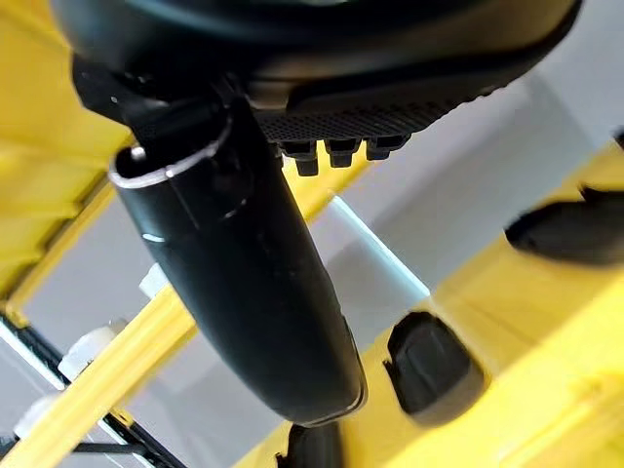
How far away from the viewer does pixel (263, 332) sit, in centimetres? Approximately 6.7 centimetres.
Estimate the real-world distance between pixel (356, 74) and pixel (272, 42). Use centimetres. Around 1.5 centimetres.
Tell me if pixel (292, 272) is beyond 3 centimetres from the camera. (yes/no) yes
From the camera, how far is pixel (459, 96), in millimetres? Estimated at 58 millimetres.
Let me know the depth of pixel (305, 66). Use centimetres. Somewhere near 4.9 centimetres.
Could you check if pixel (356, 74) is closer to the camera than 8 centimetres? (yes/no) yes
